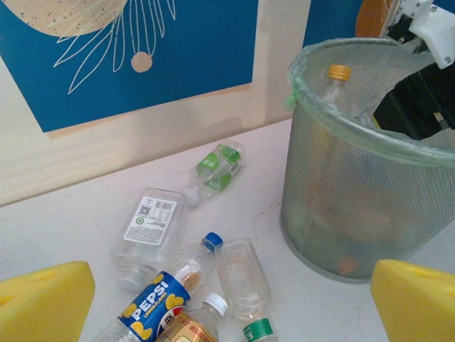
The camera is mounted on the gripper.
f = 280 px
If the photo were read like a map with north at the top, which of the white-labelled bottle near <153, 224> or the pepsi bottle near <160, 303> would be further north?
the white-labelled bottle
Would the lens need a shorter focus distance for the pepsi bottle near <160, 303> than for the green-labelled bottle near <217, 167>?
yes
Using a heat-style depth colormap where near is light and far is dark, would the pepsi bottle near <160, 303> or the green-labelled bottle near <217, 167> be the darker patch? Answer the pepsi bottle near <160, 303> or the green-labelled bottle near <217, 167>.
the green-labelled bottle
